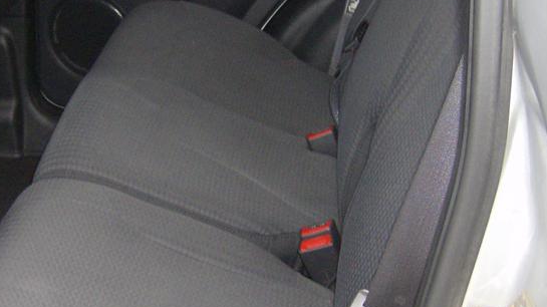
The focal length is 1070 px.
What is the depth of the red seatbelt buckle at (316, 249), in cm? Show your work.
Opposite edges: (328, 220), (326, 287)
True size ≈ 9.2 cm
Size in pixels = sqrt((328 - 326)^2 + (287 - 220)^2) = 67 px
Depth = focal length * true size / size in pixels = 1070 * 9.2 / 67 = 146.9 cm
